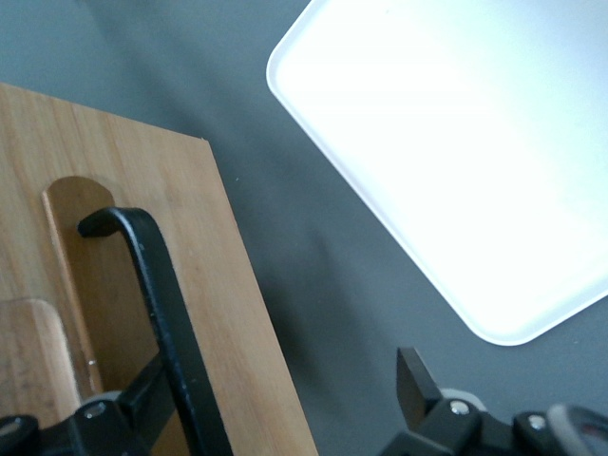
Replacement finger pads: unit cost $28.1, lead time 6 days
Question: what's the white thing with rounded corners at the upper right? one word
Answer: Tray

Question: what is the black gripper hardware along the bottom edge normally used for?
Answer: It's used to grasp and move objects.

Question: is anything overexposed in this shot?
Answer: Yes, the white surface at the upper right is blown out by bright light.

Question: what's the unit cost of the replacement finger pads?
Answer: The replacement finger pads cost $28.1 each.

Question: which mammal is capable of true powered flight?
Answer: The bat

Question: Is point column 294, row 19 out past 20 cm from the camera? Reply YES or NO.
Answer: YES

Question: I'm trying to tell which is farther from the camera, point column 199, row 237 or point column 471, row 341. Reply in plain English.
Answer: Between point column 199, row 237 and point column 471, row 341, the more distant from the lens is point column 471, row 341.

Question: which is nearer, point column 305, row 426 or the point near column 161, row 313
Reply in plain English.
Answer: When point column 305, row 426 and the point near column 161, row 313 are compared by distance to the camera, the closer is the point near column 161, row 313.

